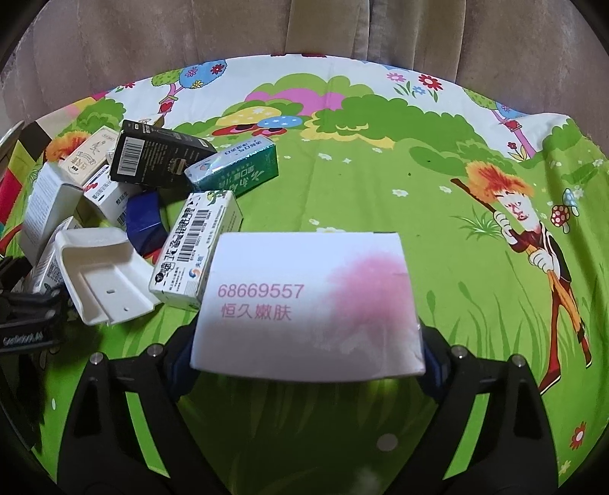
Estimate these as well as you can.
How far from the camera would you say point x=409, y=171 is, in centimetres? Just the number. 19.8
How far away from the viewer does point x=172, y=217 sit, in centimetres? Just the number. 16.4
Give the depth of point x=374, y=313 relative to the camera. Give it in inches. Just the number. 3.2
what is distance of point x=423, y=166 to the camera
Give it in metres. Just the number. 0.204
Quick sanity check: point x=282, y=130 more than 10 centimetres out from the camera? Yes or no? Yes
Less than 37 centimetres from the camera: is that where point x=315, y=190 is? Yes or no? Yes
